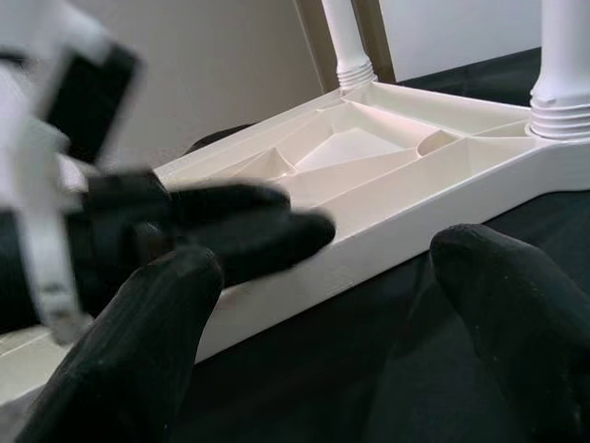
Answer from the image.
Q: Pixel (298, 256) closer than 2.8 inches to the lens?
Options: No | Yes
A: No
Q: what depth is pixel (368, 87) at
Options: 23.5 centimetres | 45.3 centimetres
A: 45.3 centimetres
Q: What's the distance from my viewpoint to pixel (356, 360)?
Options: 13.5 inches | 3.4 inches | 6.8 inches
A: 6.8 inches
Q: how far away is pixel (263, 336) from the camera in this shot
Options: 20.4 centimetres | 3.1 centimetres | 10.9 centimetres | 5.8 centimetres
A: 20.4 centimetres
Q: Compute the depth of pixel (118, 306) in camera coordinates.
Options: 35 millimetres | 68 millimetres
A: 68 millimetres
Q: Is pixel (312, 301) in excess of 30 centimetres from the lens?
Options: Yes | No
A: No
